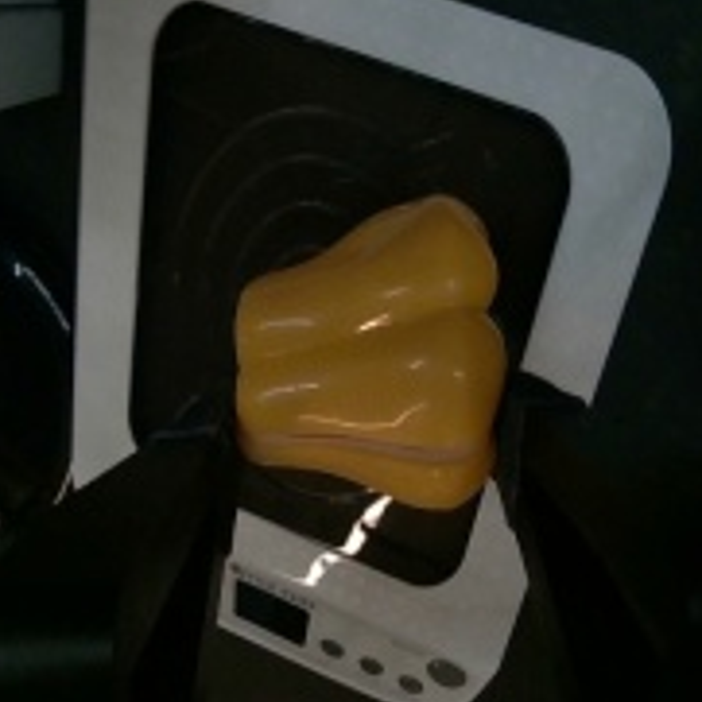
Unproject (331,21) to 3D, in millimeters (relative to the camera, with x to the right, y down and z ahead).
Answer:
(-5, -63, 152)

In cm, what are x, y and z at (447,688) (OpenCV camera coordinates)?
(3.2, 8.5, 20.7)

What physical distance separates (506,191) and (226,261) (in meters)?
0.08

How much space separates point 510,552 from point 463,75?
0.337 ft

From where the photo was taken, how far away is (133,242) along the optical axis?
0.18m

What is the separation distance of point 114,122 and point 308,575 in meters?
0.12

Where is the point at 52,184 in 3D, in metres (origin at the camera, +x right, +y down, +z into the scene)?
(-0.105, -0.044, 0.208)

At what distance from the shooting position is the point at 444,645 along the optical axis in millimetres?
198

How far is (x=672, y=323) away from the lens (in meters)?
0.17

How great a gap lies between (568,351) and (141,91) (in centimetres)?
12.9

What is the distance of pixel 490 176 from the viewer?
0.16 meters

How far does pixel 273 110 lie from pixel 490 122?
0.191 ft

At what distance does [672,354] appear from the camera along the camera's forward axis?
172mm

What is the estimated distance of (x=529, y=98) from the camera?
0.15m

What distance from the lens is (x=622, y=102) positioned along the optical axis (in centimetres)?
14.1

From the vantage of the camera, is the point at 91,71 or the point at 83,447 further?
the point at 83,447

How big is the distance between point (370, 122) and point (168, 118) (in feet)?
0.20

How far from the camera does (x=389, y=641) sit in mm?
206

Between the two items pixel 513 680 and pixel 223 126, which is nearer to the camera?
pixel 223 126

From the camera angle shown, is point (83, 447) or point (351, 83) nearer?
point (351, 83)

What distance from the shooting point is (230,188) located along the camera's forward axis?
0.575 ft
